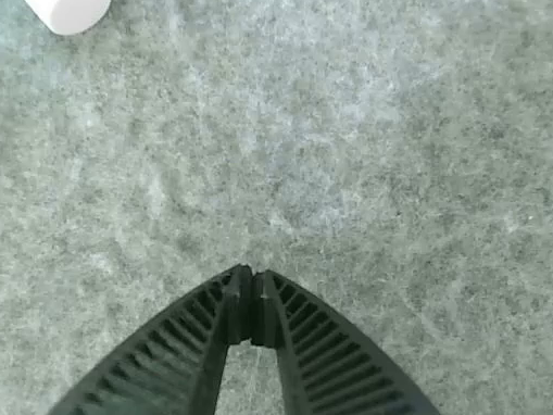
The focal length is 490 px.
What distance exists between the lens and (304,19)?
147 millimetres

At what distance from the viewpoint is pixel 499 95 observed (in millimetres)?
146

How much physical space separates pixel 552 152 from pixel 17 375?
6.45 inches

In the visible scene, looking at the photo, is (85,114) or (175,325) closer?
(175,325)

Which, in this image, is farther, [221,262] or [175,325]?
[221,262]

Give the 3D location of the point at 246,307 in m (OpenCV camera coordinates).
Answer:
(-0.008, 0.025, 0.124)

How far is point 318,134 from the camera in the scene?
14.4 centimetres

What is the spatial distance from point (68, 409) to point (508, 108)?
0.14m

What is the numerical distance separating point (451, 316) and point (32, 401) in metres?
0.12

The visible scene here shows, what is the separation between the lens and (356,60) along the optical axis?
0.15m

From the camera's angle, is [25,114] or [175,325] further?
[25,114]

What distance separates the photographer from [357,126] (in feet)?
0.47

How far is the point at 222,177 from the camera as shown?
14.2 cm

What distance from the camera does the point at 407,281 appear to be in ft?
0.46

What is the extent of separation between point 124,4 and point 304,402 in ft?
0.40

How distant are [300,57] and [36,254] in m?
0.09

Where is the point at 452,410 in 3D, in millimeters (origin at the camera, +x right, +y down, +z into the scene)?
(49, 56, 136)

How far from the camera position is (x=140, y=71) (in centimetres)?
14.5

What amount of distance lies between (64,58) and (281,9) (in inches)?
2.56

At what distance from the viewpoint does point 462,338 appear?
138 millimetres

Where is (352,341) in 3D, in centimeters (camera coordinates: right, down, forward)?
(1.5, 2.7, 9.9)
